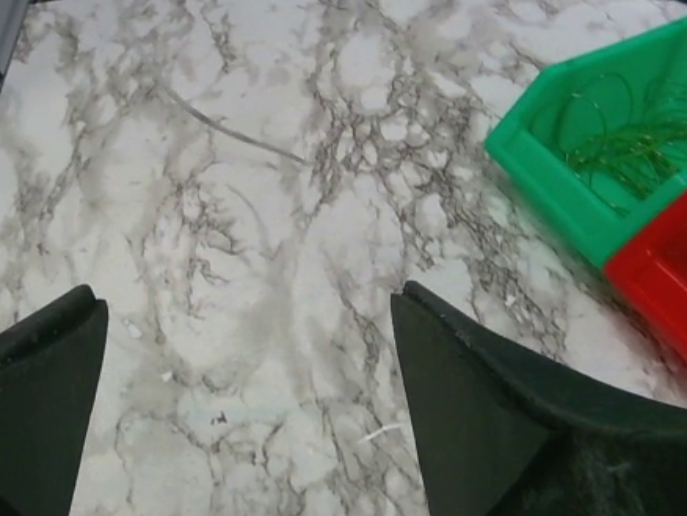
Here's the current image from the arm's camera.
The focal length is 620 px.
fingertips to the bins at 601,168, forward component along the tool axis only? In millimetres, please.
231mm.
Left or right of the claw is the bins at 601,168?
Right.
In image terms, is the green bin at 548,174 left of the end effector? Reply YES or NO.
NO.
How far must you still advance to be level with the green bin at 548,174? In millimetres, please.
197mm.
